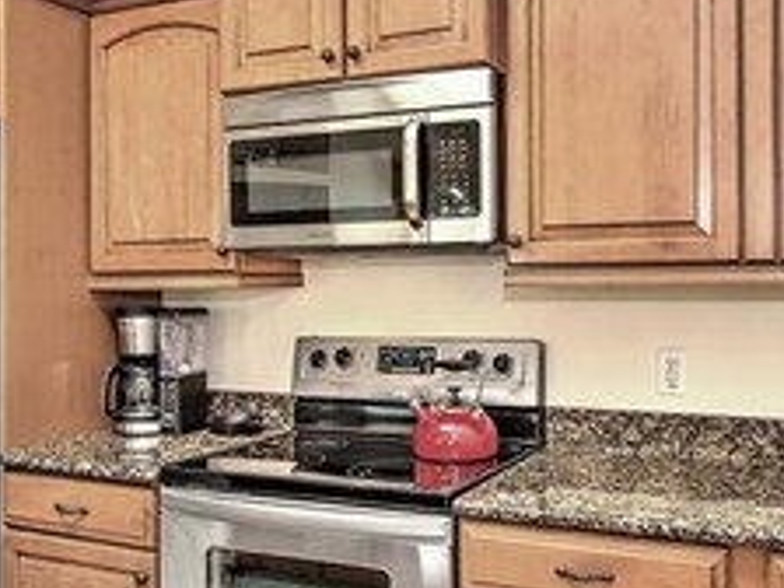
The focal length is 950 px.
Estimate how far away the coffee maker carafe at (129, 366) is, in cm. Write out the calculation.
Edges: (130, 308), (133, 439)
Actual span ≈ 38.2 cm
Span in the image = √((133 − 130)² + (439 − 308)²) = 131 px
Depth = focal length × actual span / span in the image = 950 × 38.2 / 131 = 277.0 cm
